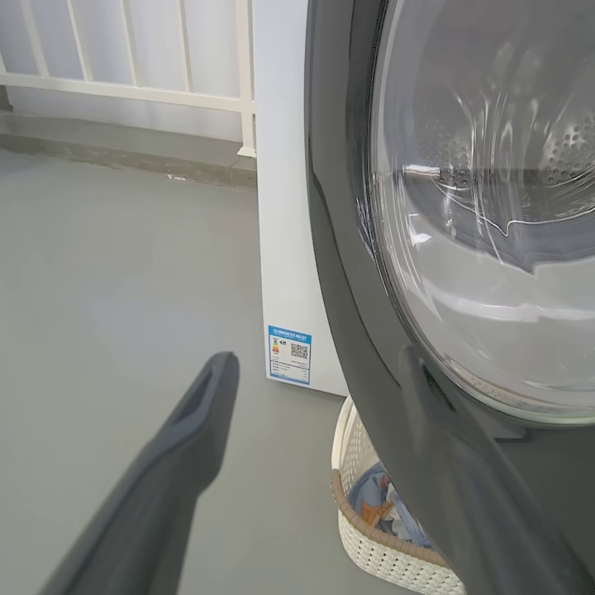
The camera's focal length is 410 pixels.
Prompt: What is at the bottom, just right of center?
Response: It is a white laundry basket with a tan rim and some clothes in it.

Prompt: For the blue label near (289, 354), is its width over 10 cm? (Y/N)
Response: N

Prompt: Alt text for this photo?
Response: Gripper near an open front-loading washer

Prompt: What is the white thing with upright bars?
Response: A railing

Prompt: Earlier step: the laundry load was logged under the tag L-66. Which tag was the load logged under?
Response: The load was logged under the tag L-66.

